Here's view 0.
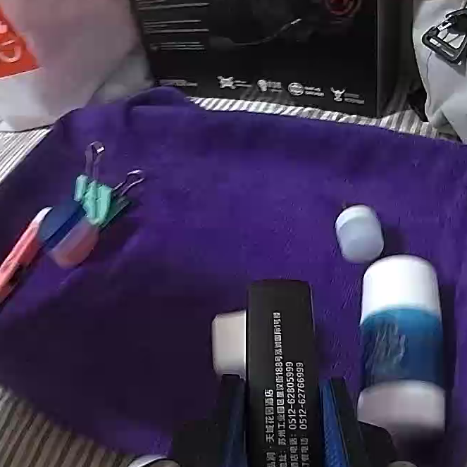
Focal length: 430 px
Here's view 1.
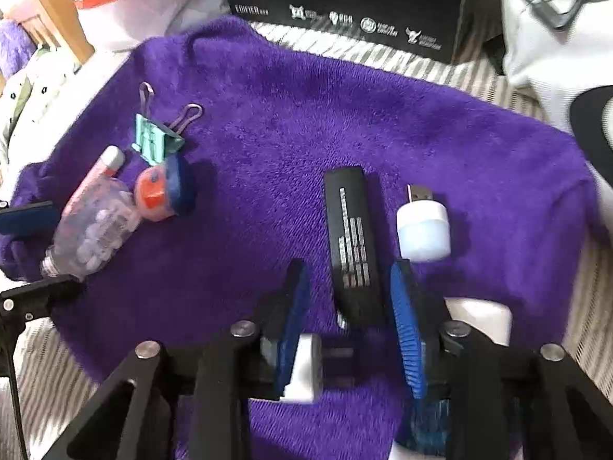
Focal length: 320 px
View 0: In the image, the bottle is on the right.
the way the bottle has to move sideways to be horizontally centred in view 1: right.
